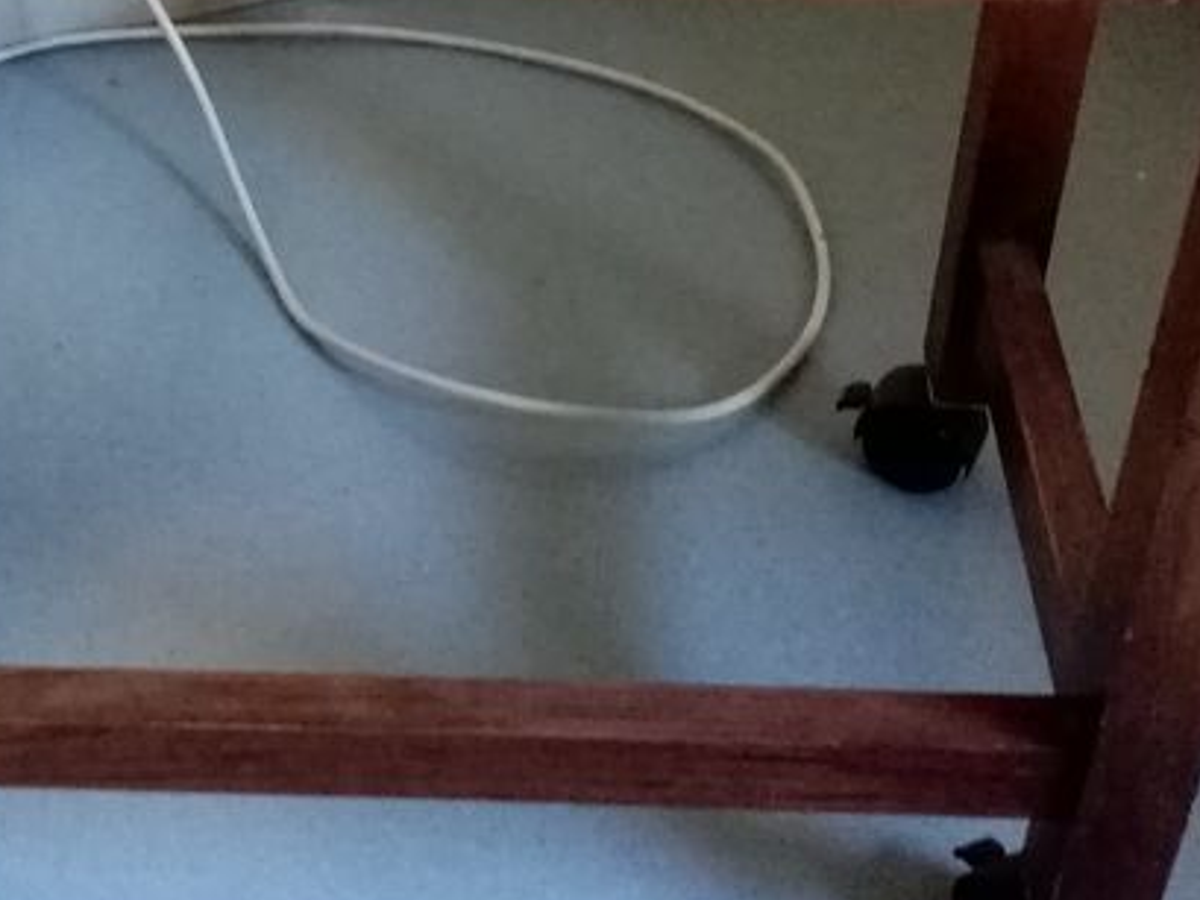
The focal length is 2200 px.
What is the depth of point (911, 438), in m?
1.111
